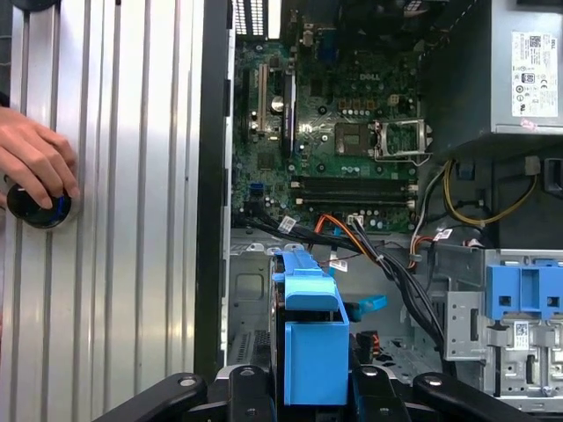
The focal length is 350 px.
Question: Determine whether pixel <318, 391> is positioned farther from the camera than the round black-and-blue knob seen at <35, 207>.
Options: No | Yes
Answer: No

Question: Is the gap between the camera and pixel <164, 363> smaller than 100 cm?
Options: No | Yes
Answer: Yes

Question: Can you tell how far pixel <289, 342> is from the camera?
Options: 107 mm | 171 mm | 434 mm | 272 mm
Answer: 107 mm

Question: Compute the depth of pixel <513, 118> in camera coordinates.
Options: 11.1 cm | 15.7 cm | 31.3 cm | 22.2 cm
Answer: 31.3 cm

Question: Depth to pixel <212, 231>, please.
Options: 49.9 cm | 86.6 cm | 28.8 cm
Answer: 28.8 cm

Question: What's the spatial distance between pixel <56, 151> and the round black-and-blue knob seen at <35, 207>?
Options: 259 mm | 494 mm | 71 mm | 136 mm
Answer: 71 mm

